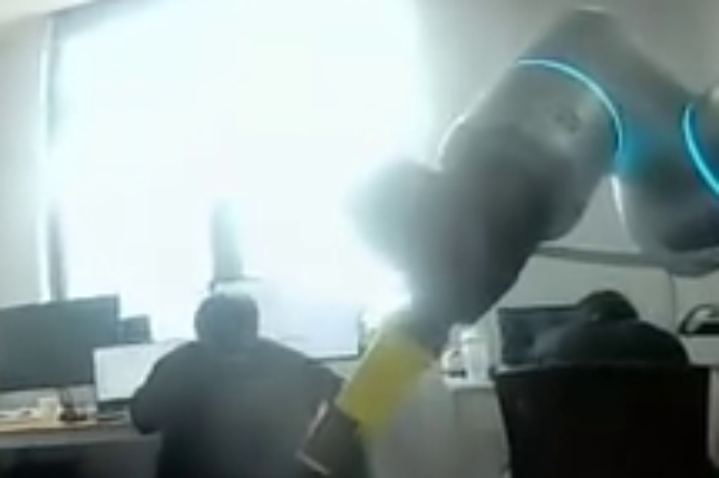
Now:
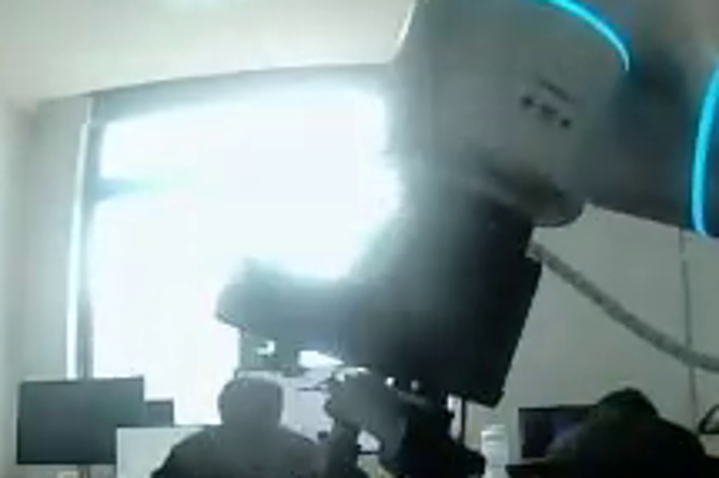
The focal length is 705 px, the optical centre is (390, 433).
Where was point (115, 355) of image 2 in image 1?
[86, 274]
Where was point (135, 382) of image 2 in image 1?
[110, 301]
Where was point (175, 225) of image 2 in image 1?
[143, 140]
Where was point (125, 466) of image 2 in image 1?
[105, 386]
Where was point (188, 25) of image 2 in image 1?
out of view
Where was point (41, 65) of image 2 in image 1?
out of view
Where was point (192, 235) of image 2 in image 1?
[160, 149]
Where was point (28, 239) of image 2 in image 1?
out of view
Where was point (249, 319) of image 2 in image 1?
moved
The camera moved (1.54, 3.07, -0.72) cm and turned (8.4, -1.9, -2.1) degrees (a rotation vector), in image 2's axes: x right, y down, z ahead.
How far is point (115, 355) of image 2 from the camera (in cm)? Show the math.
Same point in image 1: (86, 274)
Lens distortion: too large to triangulate
Depth ≈ 283.1 cm
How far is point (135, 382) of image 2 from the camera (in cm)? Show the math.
Same point in image 1: (110, 301)
Lens distortion: too large to triangulate
Depth ≈ 247.9 cm
